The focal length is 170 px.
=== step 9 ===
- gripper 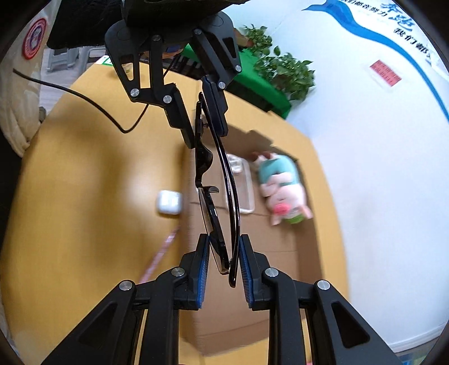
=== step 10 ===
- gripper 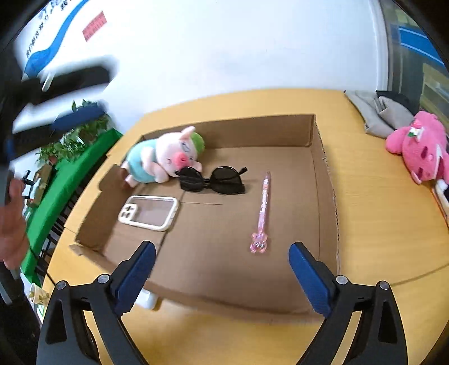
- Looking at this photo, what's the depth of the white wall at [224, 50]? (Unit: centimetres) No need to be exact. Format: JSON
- {"estimate_cm": 52}
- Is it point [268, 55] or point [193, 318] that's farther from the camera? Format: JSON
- {"estimate": "point [268, 55]"}
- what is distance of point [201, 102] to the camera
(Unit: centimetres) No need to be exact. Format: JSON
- {"estimate_cm": 69}
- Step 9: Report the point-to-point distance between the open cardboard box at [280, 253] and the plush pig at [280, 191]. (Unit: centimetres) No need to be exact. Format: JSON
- {"estimate_cm": 15}
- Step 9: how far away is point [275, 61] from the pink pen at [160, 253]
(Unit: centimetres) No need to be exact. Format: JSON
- {"estimate_cm": 121}
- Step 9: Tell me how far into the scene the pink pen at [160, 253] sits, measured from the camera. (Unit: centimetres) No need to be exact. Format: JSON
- {"estimate_cm": 26}
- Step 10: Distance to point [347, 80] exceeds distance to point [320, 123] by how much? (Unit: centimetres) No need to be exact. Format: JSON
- {"estimate_cm": 6}
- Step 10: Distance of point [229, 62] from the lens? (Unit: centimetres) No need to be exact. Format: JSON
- {"estimate_cm": 56}
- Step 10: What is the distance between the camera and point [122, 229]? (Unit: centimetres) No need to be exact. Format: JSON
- {"estimate_cm": 33}
